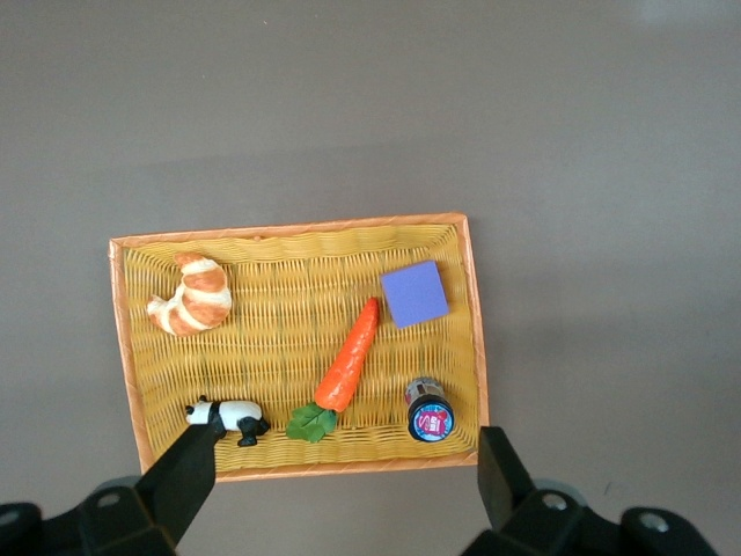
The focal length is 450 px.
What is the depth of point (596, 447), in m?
0.571
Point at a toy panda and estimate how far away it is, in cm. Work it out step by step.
Pixel: (235, 416)
Edge pixels: (196, 403), (265, 431)
Size in pixels = √((265 - 196)² + (431 - 403)²) = 74 px
True size ≈ 8.8 cm
Depth = focal length × true size / size in pixels = 450 × 8.8 / 74 = 53.5 cm
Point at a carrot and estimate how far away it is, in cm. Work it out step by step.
Pixel: (336, 390)
Edge pixels: (325, 408), (378, 318)
Size in pixels = √((378 - 325)² + (408 - 318)²) = 104 px
True size ≈ 12.1 cm
Depth = focal length × true size / size in pixels = 450 × 12.1 / 104 = 52.4 cm
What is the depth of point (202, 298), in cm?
50.4
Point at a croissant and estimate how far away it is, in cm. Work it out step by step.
Pixel: (199, 306)
Edge pixels: (173, 334), (214, 261)
Size in pixels = √((214 - 173)² + (334 - 261)²) = 84 px
True size ≈ 9.6 cm
Depth = focal length × true size / size in pixels = 450 × 9.6 / 84 = 51.4 cm
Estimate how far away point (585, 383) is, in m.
0.566
